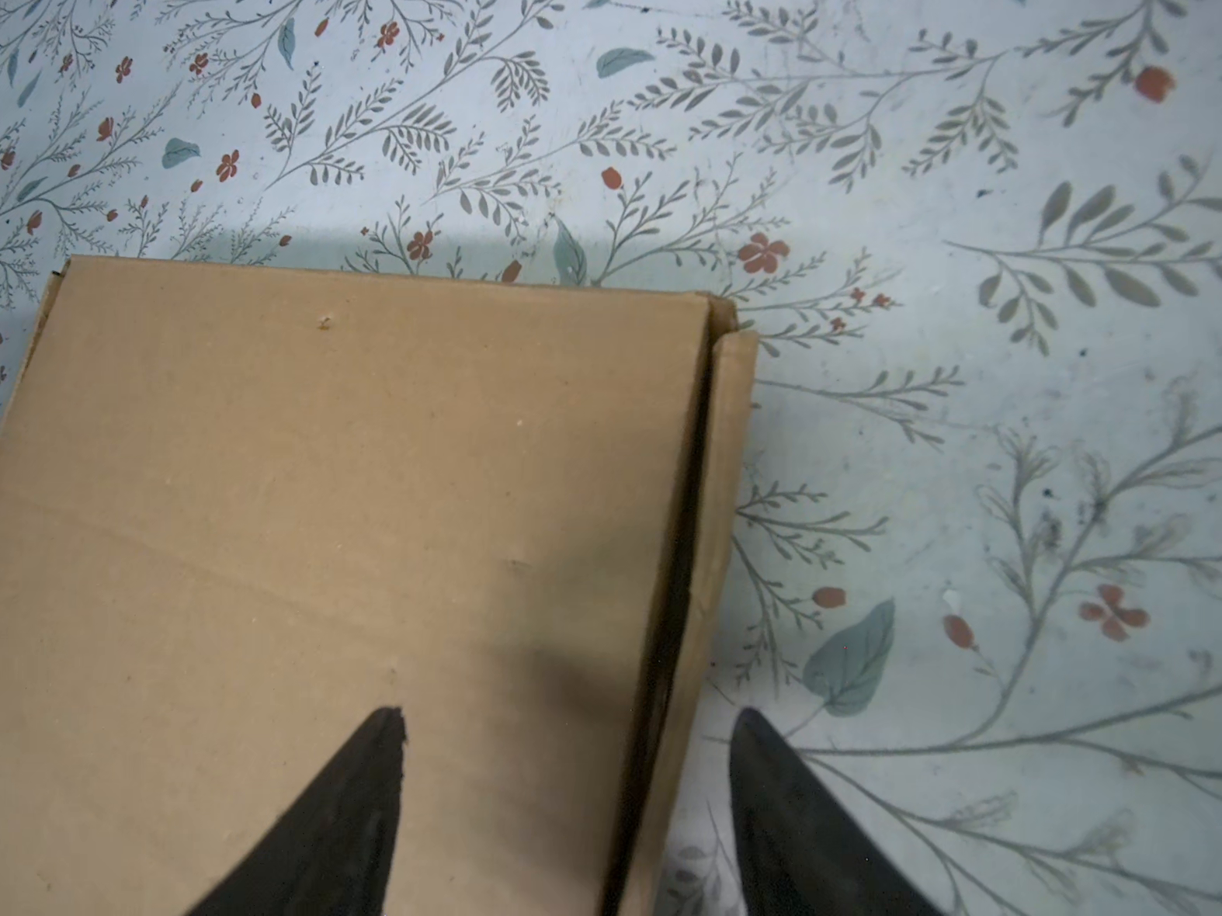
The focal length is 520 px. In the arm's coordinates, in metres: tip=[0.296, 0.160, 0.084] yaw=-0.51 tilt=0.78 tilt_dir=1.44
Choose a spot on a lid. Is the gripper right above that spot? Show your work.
Lid: pixel (331, 509)
Spot straight below the gripper: (593, 709)
Offset right in the image ≈ -0.076 m
Offset up in the image ≈ 0.043 m
Image right, in the arm's axes = (cos(yaw), sin(yaw)) = (cos(-0.51), sin(-0.51)) = (0.873, -0.488)
Image up, in the arm's axes = (-sin(yaw), cos(yaw)) = (0.488, 0.873)
Move = offset right × image right + offset up × image up = -0.076 × (0.873, -0.488) + 0.043 × (0.488, 0.873) = (-0.045, 0.075) m
Target = tip + move = (0.296, 0.160) + (-0.045, 0.075) = (0.251, 0.235) m
Distance to move = √((-0.045)² + 0.075²) = 0.087 m
Lined up (within 0.02 m)? 0.087 ≥ 0.02, so no
